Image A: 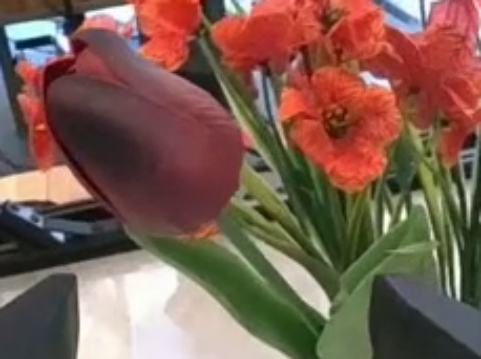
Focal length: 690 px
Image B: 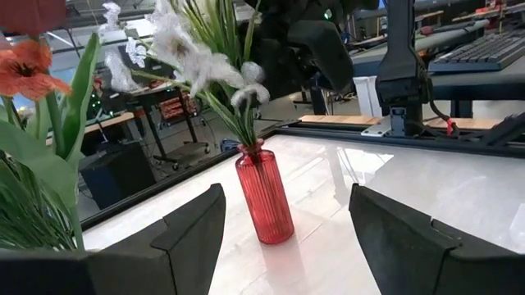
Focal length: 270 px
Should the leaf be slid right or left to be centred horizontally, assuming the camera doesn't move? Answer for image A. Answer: left
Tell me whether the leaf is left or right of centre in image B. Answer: left
